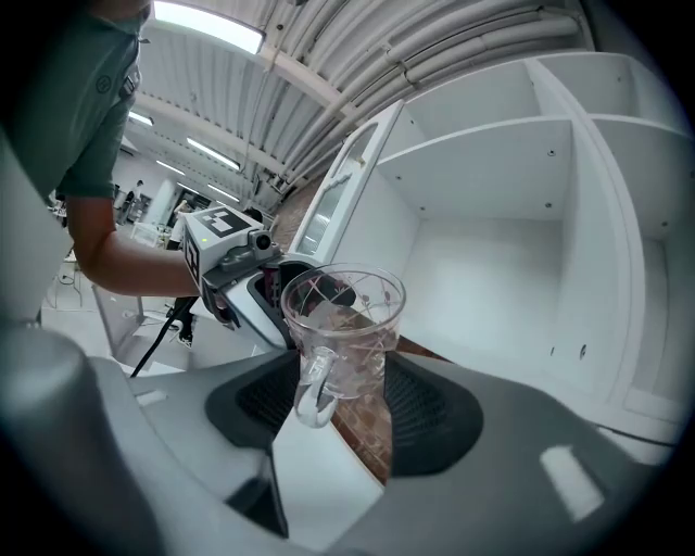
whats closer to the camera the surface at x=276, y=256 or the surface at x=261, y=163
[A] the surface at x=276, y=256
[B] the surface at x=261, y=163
A
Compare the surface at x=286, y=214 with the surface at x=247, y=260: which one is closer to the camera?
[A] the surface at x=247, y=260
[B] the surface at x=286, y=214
A
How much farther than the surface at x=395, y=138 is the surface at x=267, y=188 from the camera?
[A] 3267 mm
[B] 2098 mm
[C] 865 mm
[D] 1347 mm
A
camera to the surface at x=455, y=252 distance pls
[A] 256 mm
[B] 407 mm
B
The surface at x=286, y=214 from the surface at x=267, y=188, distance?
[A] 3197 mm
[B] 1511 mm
B
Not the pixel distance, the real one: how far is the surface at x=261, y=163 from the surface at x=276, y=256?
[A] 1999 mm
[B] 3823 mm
B
